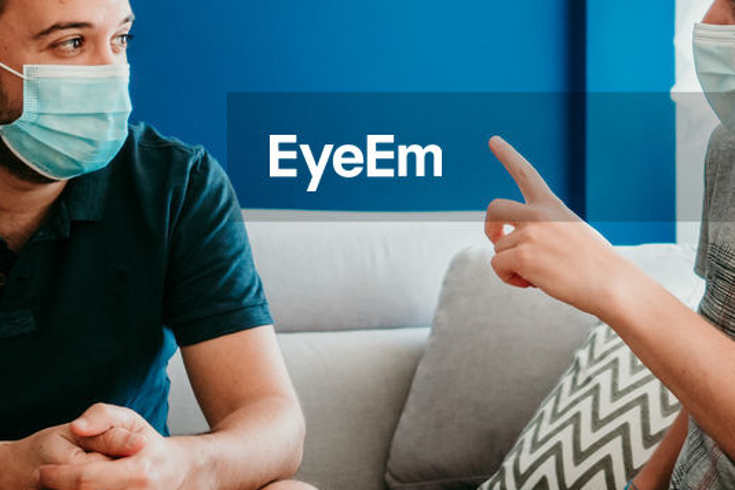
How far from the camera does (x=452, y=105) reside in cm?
288

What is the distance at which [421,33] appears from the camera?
284 centimetres

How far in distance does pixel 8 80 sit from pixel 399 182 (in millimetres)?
1527

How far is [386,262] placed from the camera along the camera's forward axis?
2293mm

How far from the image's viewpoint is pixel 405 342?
2.17m

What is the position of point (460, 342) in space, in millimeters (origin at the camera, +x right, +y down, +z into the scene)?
(162, 165, 2015)

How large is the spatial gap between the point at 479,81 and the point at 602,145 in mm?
380

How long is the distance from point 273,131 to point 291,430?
1.49 metres

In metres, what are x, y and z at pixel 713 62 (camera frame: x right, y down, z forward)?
(0.37, -0.20, 1.22)

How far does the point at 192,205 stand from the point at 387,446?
795 millimetres

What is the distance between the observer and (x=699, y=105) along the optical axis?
9.57 ft

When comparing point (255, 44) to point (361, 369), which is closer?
point (361, 369)

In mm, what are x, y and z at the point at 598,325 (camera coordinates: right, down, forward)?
(372, 129, 1864)

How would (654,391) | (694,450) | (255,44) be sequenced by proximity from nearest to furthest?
(694,450) → (654,391) → (255,44)

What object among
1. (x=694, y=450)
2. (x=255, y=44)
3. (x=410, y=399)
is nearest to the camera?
(x=694, y=450)

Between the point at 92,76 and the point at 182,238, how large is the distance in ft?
0.71

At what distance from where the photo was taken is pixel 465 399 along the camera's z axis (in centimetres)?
196

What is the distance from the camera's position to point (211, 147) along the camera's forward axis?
261 cm

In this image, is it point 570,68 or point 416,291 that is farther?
point 570,68

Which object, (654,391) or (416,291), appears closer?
(654,391)

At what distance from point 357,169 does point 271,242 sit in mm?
636

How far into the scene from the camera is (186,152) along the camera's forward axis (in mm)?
1486

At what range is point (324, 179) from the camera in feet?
9.07
